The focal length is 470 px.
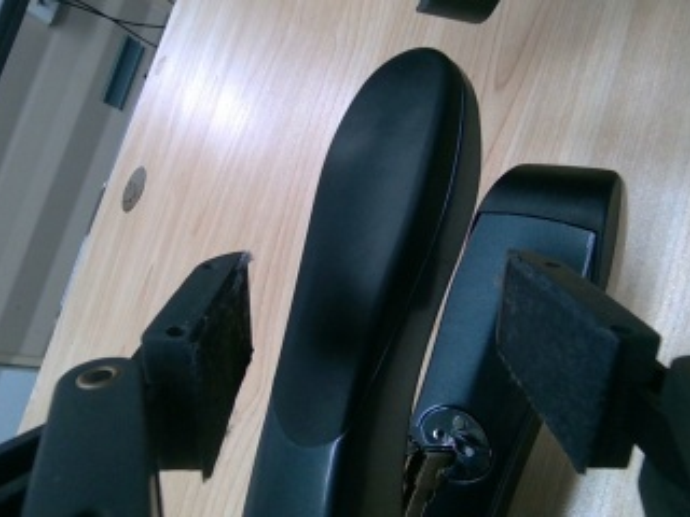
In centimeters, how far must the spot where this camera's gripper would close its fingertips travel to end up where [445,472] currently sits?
8.6

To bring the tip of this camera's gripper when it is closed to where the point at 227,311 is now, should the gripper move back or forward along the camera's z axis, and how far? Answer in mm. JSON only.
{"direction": "back", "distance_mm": 28}

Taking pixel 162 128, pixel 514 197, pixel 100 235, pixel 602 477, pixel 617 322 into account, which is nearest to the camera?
pixel 617 322

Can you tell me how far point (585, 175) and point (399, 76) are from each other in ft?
0.311

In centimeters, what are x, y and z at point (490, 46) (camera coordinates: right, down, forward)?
(6.8, -10.0, 22.1)

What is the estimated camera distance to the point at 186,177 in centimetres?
39.7

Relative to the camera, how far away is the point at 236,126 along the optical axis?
364 mm

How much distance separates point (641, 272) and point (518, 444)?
7.0 cm

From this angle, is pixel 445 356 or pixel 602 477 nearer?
pixel 602 477

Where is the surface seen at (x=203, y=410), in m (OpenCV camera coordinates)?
(-0.023, 0.024, 0.075)

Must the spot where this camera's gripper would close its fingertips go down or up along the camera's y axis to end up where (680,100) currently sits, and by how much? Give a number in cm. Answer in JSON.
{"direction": "up", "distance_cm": 6.1}

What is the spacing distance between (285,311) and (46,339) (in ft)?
4.626

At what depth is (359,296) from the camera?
102 mm

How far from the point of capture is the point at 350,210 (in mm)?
107

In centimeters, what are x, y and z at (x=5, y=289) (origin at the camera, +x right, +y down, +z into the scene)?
(-95.4, 8.8, 127.1)

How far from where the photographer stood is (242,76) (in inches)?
14.89

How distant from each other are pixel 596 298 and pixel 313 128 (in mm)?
242

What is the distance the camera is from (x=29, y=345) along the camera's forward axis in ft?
4.359

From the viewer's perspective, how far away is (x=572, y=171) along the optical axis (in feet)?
0.568

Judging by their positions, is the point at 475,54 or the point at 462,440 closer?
the point at 462,440

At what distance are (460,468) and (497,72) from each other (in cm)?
16.9

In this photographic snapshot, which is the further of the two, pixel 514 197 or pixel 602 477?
pixel 514 197

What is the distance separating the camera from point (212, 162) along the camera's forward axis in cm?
37.5

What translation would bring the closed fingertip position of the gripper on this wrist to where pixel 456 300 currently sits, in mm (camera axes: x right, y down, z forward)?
(37, 9, 69)

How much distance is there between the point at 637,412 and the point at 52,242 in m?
1.571

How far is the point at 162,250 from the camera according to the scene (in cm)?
39.2

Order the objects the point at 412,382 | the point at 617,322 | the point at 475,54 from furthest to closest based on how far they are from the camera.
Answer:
the point at 475,54 > the point at 412,382 > the point at 617,322
